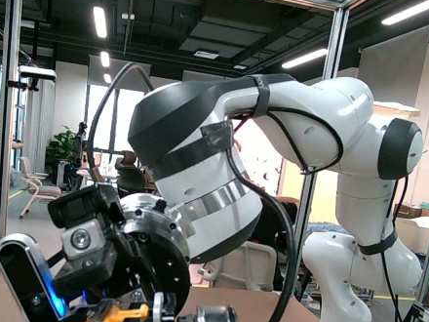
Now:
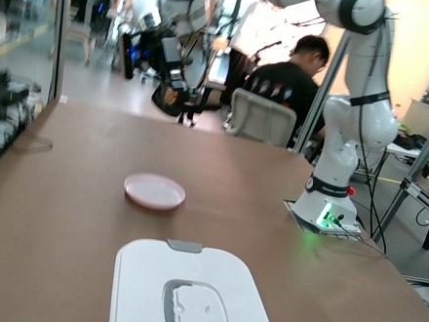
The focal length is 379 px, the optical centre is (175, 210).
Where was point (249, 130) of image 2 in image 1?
[228, 273]
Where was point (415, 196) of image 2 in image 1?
out of view
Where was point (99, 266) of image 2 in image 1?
out of view
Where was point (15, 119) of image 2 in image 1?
out of view
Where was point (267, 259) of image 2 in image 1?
out of view
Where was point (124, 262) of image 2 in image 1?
out of view
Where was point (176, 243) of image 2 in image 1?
out of view
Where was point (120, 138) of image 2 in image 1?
hidden
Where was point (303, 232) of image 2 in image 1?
out of view
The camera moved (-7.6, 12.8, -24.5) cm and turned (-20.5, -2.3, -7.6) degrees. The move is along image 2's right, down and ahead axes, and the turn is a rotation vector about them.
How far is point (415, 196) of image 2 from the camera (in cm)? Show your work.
Same point in image 1: out of view, so can't triangulate
Depth by eye ~ 189.7 cm
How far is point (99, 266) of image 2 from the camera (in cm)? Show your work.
Same point in image 1: out of view, so can't triangulate
Depth by eye ~ 81.1 cm
